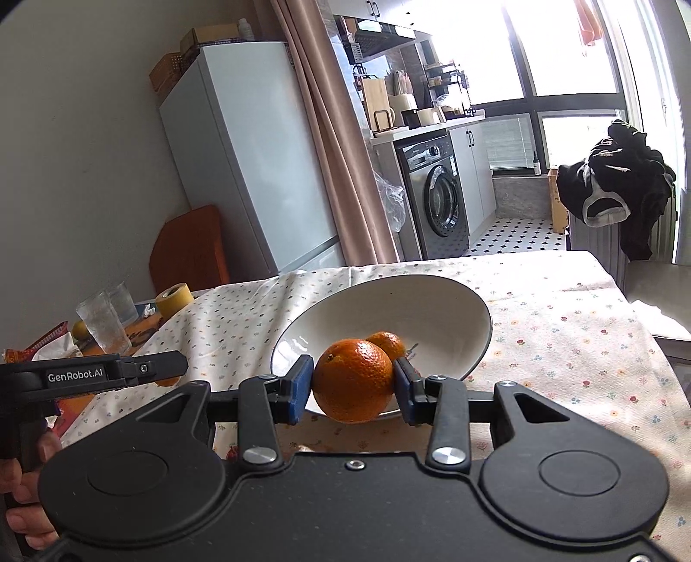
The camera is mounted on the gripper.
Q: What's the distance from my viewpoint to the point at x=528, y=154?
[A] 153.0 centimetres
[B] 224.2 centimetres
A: [B]
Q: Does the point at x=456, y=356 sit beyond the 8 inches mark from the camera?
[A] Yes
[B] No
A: [A]
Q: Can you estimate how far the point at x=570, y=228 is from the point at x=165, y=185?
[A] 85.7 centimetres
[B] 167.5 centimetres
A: [B]
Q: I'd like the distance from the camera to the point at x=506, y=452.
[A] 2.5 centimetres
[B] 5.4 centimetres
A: [B]
